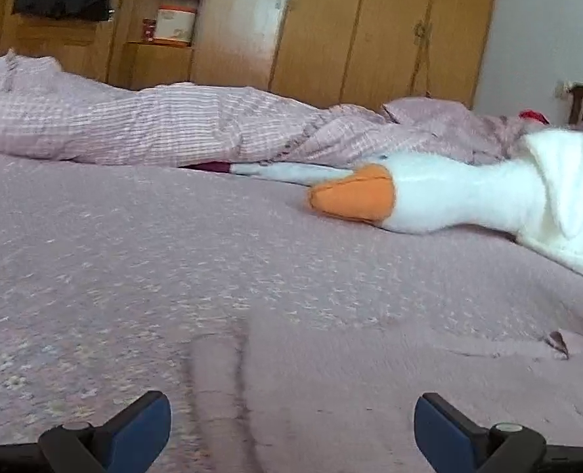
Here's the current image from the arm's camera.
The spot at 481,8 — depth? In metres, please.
2.572
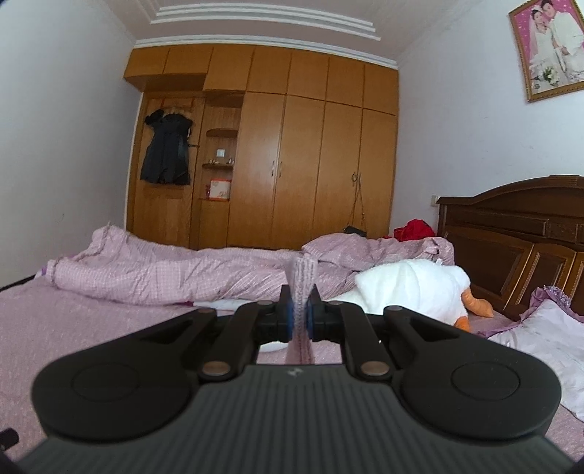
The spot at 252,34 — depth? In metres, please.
2.306
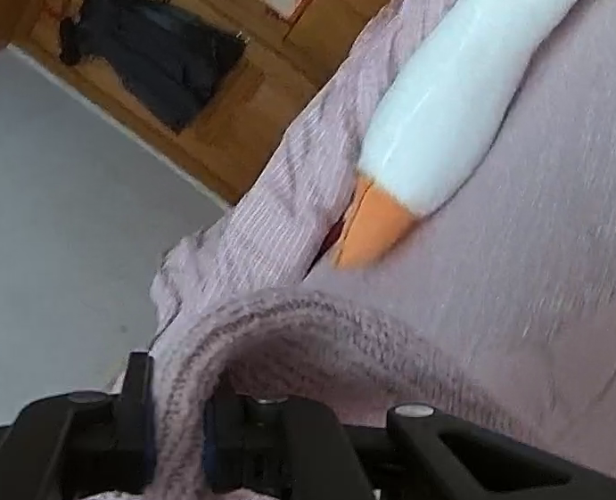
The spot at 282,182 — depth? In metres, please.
1.019
